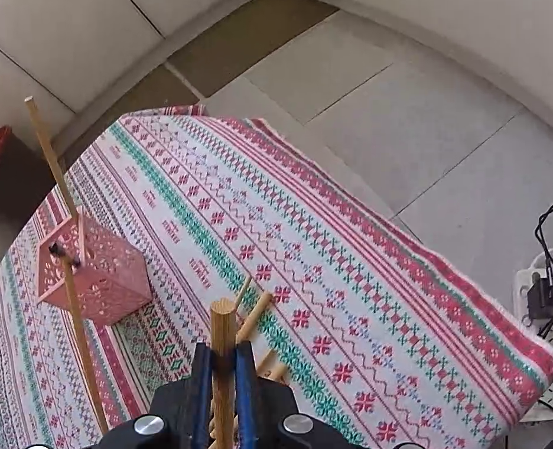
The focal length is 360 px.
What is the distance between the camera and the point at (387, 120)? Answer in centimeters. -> 69.1 cm
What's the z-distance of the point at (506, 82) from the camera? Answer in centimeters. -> 56.3 cm
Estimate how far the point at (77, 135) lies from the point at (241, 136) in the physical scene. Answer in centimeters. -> 103.0 cm
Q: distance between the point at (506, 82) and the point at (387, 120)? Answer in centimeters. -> 26.9 cm
